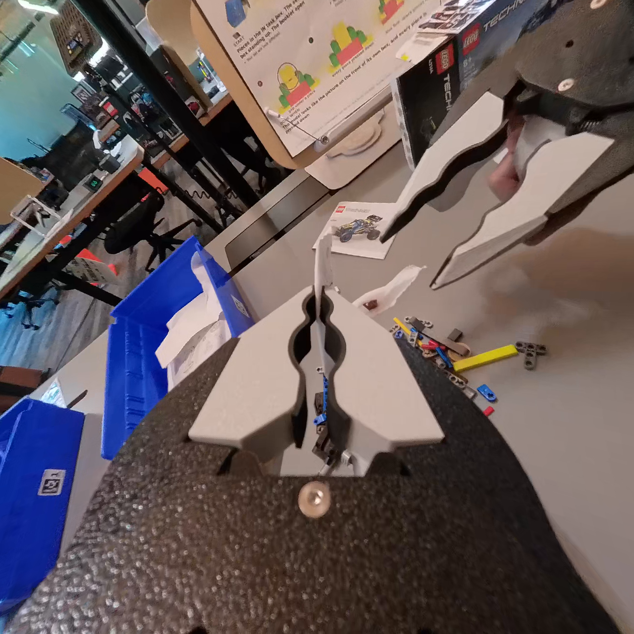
What is the distance between the camera and the spot at pixel (337, 266)? 41 centimetres
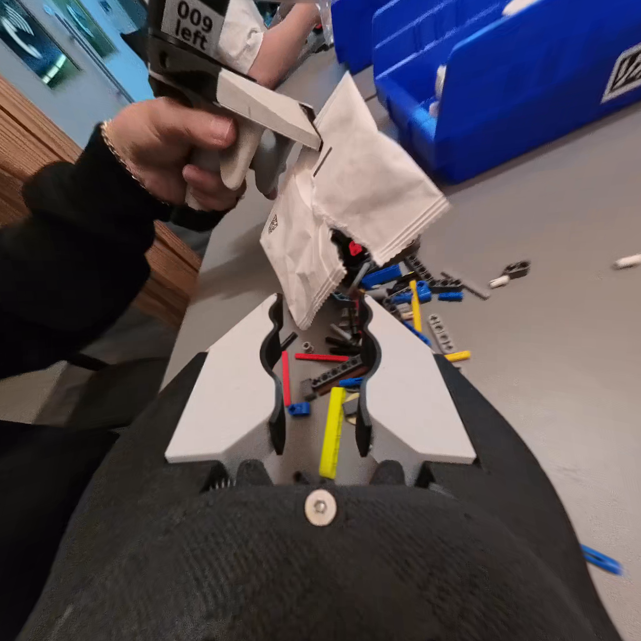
What is the distance between the camera and the spot at pixel (450, 275)? 20 centimetres
